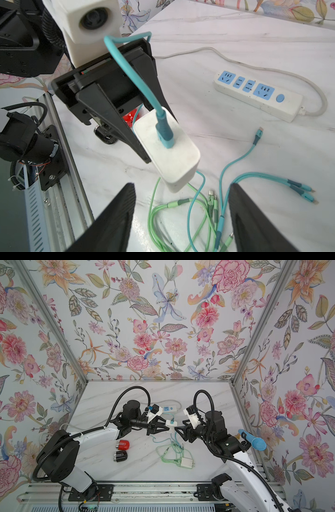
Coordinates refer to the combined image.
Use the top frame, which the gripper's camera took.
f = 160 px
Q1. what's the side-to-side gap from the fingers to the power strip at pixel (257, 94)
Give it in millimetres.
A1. right by 164 millimetres

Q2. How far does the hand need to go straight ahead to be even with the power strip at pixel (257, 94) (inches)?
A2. 10.1 inches

